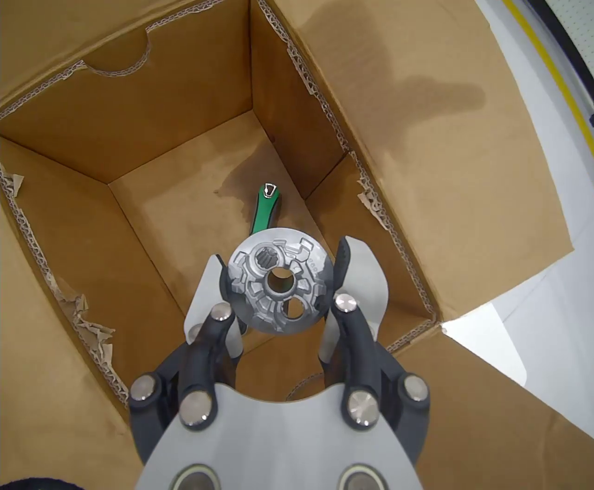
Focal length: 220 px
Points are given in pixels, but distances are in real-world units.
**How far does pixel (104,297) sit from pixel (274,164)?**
about 0.238 m

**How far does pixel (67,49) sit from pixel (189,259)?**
about 0.224 m

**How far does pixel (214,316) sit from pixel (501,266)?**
about 0.197 m

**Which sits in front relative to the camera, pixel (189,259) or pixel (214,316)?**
pixel (214,316)

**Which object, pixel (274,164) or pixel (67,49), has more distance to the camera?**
pixel (274,164)

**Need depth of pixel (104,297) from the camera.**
about 0.180 m

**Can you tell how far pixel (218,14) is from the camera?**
about 0.161 m

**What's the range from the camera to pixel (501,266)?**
about 0.157 m

